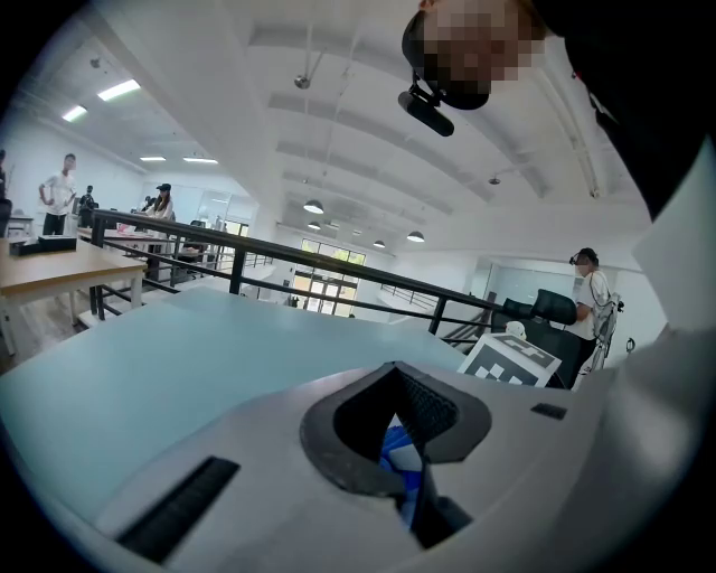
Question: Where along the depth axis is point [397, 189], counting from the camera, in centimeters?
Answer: 453.7 centimeters

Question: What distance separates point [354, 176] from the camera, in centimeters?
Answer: 456.1 centimeters

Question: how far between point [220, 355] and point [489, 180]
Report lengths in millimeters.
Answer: 3667 millimeters

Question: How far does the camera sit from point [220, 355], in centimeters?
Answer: 29.1 centimeters

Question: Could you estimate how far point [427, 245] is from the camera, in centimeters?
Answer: 581.3 centimeters

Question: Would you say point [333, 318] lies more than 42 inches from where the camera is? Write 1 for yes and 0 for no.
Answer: 0

